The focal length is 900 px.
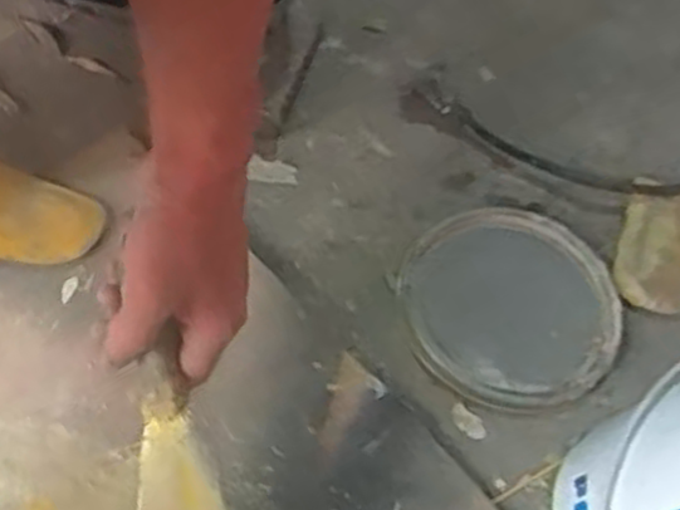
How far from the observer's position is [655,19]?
31.05 inches

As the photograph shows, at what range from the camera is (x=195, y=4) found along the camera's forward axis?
0.37 meters

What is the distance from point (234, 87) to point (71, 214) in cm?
22.3

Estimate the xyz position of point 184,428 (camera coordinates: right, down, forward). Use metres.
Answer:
(-0.082, 0.090, 0.455)

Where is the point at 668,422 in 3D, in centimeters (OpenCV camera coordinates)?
(15.3, 8.5, 48.1)

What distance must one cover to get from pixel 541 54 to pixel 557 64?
1.4cm

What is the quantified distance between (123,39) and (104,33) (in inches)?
0.58

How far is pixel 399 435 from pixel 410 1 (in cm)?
35.2

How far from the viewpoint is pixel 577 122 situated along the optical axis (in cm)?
72.8

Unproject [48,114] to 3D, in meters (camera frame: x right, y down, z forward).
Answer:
(-0.210, -0.100, 0.624)

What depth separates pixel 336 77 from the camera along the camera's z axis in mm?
688

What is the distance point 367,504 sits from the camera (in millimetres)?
538

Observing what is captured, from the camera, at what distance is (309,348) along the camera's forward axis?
1.888ft

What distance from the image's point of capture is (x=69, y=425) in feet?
1.68

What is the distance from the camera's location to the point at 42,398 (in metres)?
0.52

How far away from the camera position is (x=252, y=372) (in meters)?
0.55

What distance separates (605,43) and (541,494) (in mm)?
363

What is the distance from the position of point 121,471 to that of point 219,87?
9.63 inches
